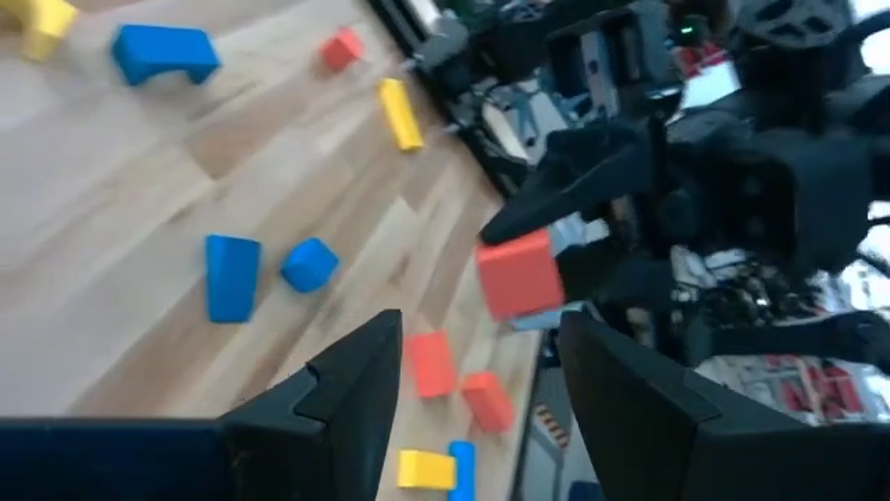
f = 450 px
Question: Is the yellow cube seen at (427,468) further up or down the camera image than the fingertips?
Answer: down

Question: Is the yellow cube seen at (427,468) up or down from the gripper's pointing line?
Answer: down

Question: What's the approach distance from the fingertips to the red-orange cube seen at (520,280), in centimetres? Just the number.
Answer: 7.2

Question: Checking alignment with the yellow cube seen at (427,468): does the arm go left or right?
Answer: left

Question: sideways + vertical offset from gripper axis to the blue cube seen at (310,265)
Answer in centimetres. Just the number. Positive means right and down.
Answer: [-12.1, +7.6]

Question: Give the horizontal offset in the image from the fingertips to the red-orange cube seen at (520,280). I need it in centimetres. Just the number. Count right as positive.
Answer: +1.9

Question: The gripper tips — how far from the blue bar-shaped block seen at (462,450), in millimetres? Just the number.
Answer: 388

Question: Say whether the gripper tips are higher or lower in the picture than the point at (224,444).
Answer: higher

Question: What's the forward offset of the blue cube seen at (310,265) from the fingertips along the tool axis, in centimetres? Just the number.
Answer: 24.0

